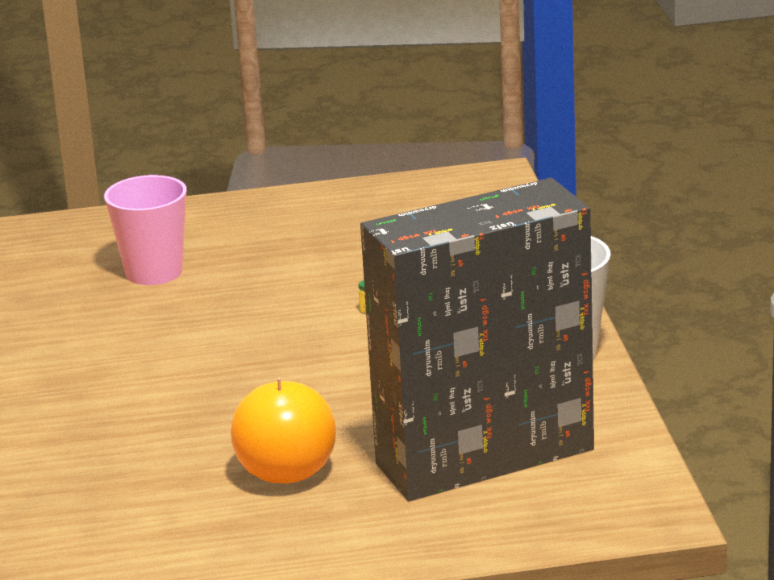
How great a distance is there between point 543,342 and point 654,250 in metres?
2.409

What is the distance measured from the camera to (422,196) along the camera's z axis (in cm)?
237.6

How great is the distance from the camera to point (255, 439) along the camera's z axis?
6.152 feet

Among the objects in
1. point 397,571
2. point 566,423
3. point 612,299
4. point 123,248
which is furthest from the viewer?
point 612,299

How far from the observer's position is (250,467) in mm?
1892

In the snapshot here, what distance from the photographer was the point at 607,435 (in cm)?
195.5

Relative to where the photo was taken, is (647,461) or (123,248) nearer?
(647,461)

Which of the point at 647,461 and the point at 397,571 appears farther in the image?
the point at 647,461

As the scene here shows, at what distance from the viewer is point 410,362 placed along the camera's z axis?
5.999 feet

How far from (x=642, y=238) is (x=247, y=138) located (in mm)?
988

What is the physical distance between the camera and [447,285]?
1.813 m

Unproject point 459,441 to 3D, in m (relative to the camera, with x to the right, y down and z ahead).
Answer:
(0.056, 0.117, 1.877)

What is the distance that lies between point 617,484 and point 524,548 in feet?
0.373

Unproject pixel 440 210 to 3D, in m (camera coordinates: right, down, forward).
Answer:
(0.041, -0.060, 1.846)

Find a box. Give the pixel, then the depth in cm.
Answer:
(480, 336), 184.4 cm

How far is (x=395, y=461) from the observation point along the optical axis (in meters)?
1.887

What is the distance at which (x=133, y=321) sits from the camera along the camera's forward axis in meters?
2.174

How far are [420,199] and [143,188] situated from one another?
0.929 feet
